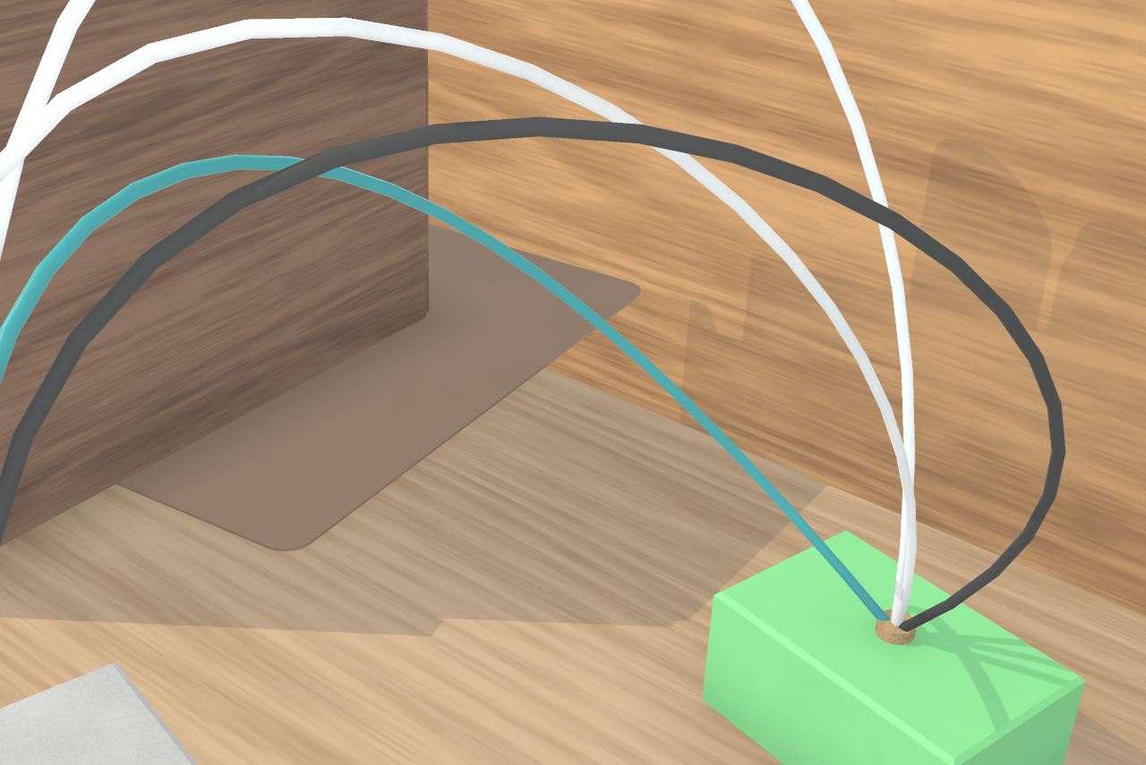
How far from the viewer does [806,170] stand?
320 millimetres

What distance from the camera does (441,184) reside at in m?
1.333

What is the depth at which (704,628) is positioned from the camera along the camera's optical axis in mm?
638

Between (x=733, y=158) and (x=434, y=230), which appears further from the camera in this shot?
(x=434, y=230)

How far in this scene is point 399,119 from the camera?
804 mm

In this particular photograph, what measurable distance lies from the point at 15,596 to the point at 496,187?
0.727 m

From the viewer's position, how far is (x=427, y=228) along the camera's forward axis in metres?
0.861

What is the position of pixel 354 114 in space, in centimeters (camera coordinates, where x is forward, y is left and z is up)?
(77.2, 11.3, 14.0)

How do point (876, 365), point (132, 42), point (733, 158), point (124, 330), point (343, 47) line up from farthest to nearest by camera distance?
point (876, 365) → point (343, 47) → point (124, 330) → point (132, 42) → point (733, 158)

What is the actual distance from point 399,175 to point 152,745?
1.704 feet

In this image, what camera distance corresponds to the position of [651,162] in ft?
3.867

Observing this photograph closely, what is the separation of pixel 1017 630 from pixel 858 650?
0.456 ft

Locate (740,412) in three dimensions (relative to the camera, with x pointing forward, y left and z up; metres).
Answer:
(1.216, -0.138, -0.025)

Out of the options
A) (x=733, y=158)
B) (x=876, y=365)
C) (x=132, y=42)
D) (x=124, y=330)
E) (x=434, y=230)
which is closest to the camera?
(x=733, y=158)

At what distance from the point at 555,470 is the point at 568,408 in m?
0.063

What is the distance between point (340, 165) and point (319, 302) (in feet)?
1.698

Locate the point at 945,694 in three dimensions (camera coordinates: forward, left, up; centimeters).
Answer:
(52.3, -13.1, -11.0)

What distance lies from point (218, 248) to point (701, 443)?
263 millimetres

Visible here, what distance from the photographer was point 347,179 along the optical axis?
16.14 inches

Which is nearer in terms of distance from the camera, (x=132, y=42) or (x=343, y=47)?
(x=132, y=42)

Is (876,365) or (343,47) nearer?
(343,47)

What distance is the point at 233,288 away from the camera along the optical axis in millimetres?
737

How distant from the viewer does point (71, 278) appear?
650mm
